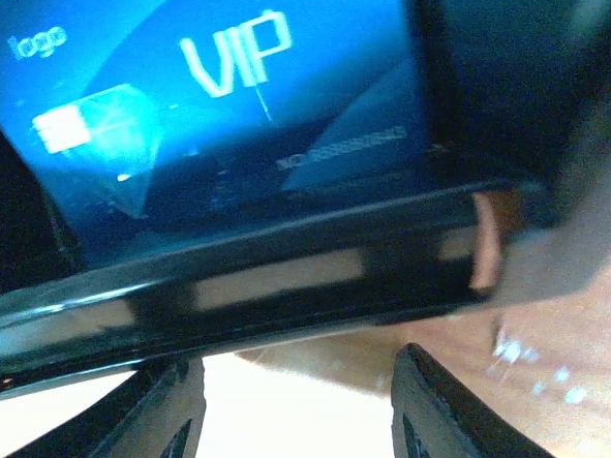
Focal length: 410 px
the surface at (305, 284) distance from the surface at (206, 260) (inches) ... 0.6
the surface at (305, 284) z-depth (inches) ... 2.5
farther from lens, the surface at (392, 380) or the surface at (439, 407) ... surface at (392, 380)
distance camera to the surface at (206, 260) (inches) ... 2.5
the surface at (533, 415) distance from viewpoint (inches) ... 3.8
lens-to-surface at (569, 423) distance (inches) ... 3.7
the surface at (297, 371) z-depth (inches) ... 4.1
